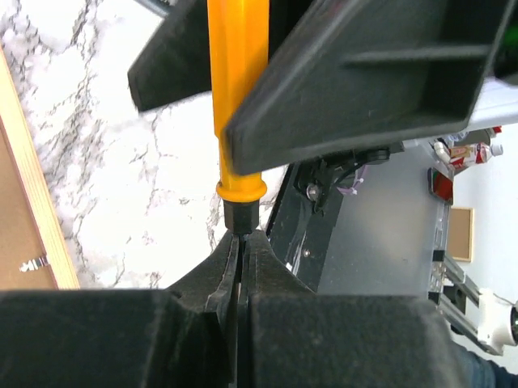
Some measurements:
**What is the distance that the fingertips are from the yellow tool handle located at column 238, row 22? Answer in cm.**
9.4 cm

